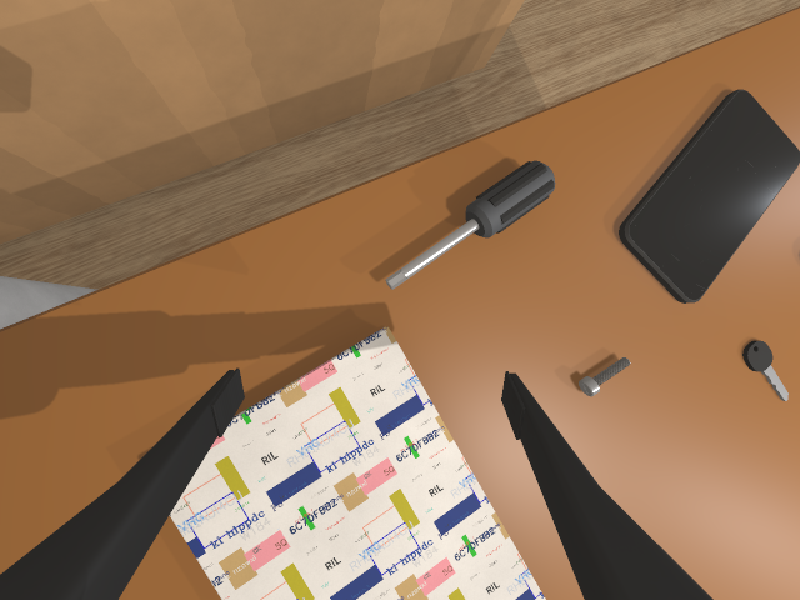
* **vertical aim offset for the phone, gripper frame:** up: 0.056 m
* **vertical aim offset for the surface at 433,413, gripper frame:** down: 0.046 m
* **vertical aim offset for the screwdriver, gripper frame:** up: 0.055 m
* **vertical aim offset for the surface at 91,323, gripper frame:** up: 0.007 m
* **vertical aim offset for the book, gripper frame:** down: 0.078 m
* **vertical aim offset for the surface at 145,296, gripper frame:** up: 0.017 m
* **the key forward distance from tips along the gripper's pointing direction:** 0.091 m
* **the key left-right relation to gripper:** right
